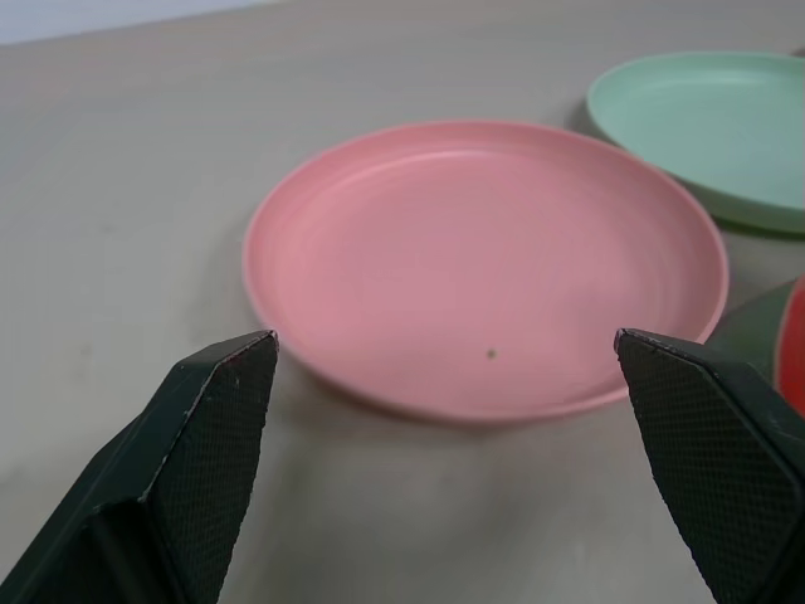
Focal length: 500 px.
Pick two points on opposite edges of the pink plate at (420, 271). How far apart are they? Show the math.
Actual size ≈ 18.1 cm
Edges: (244, 271), (727, 271)
Size in the image = 727 - 244 = 483 px
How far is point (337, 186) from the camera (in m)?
0.257
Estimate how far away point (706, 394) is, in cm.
7.3
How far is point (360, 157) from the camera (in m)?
0.265
